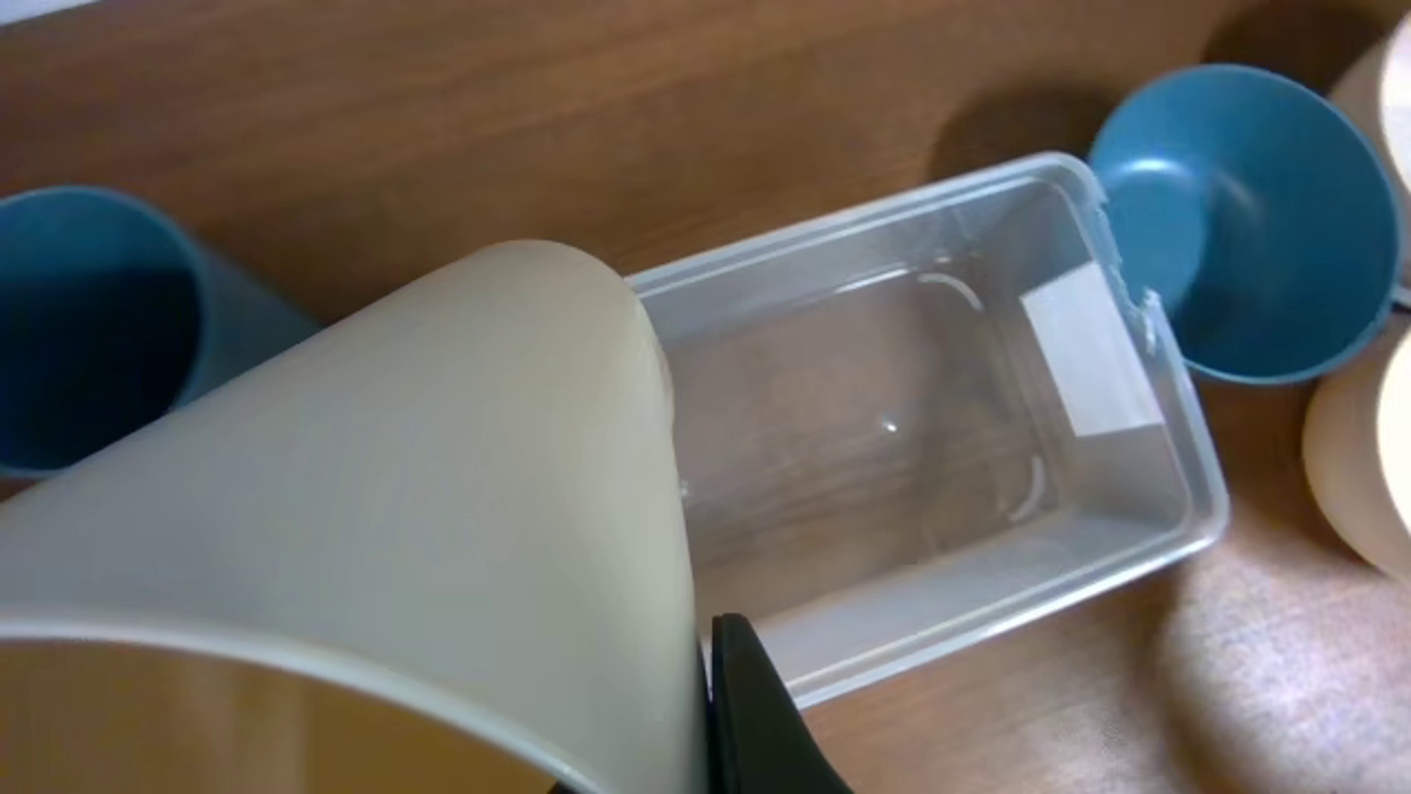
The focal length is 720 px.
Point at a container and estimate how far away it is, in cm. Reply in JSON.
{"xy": [949, 464], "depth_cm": 39.9}
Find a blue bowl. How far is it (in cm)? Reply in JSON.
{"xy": [1251, 199], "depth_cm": 41.7}
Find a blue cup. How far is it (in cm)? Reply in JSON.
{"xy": [139, 320], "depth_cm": 28.8}
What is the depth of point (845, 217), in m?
0.306
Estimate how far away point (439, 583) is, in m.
0.064
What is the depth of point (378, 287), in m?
0.393
